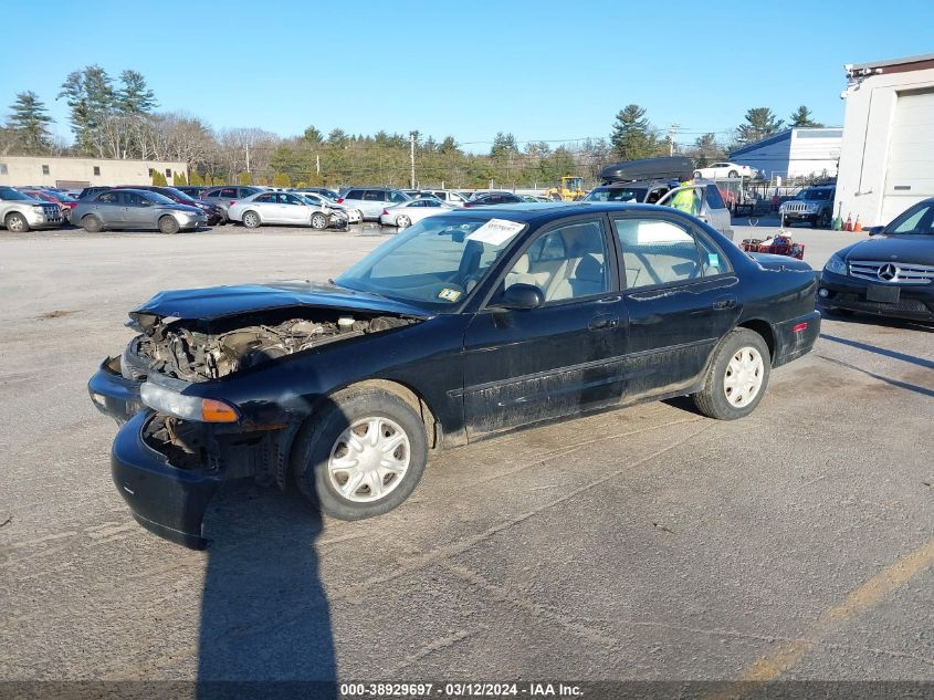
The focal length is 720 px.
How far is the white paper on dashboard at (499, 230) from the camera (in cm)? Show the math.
Opposite edges: (467, 238), (525, 225)
Real size ≈ 37.6 cm
Size in pixels = √((525 - 467)² + (238 - 225)²) = 59 px
Distance = focal length · real size / size in pixels = 720 · 37.6 / 59 = 458.8 cm
